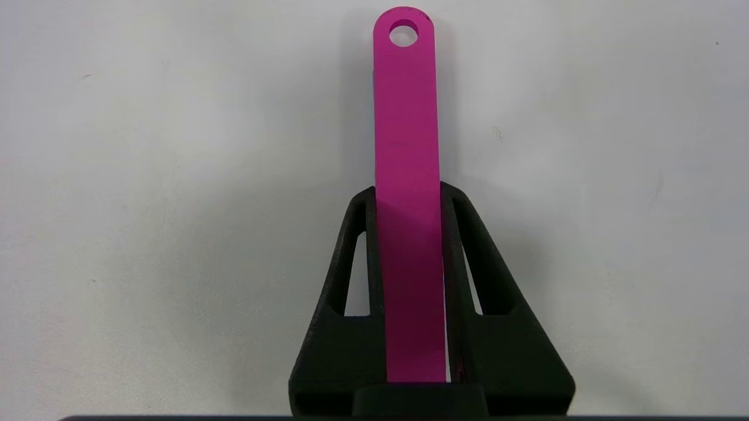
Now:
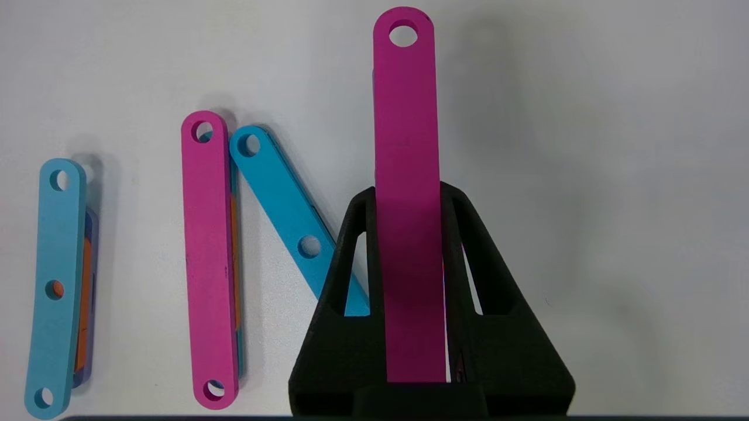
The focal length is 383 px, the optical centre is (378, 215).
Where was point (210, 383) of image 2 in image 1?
out of view
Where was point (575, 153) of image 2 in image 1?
out of view
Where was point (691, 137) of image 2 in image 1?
out of view
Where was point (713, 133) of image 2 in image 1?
out of view
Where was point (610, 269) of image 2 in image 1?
out of view
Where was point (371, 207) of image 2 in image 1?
on the gripper
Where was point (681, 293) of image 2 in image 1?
out of view
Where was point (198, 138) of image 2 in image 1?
out of view
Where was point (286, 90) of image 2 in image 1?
out of view
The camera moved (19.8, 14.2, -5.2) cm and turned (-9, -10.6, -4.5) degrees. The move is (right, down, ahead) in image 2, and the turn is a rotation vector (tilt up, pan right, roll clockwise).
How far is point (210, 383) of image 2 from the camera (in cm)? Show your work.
In image 1: out of view, so can't triangulate
Depth by eye: about 17.3 cm
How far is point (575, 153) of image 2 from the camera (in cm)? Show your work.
In image 1: out of view, so can't triangulate
Depth by eye: about 15.6 cm
